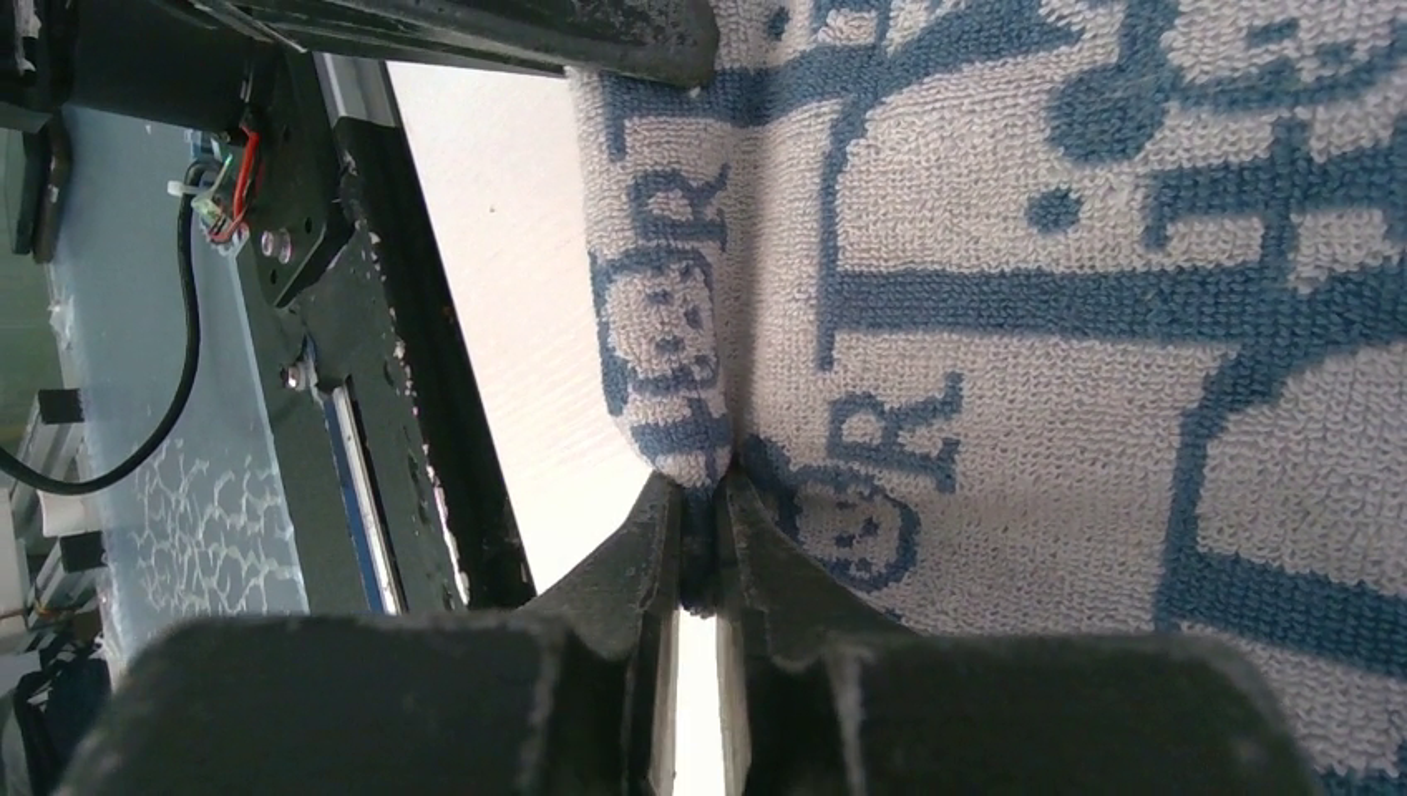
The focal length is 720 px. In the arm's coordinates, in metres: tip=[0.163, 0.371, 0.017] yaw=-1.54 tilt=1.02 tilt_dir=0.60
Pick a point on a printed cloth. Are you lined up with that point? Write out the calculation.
Printed cloth: at (996, 282)
Spot straight below the gripper: (701, 479)
Error right in the picture: about 0.059 m
Error up in the picture: about 0.037 m
Picture right, in the arm's axes = (cos(yaw), sin(yaw)) = (cos(-1.54), sin(-1.54)) = (0.031, -1.000)
Picture up, in the arm's axes = (-sin(yaw), cos(yaw)) = (1.000, 0.031)
Move = error right * picture right + error up * picture up = 0.059 * (0.031, -1.000) + 0.037 * (1.000, 0.031) = (0.039, -0.058) m
Goal = tip + move = (0.163, 0.371) + (0.039, -0.058) = (0.202, 0.313) m
Distance to move = sqrt(0.039^2 + (-0.058)^2) = 0.070 m
Lined up (within 0.02 m)? 0.070 >= 0.02, so no
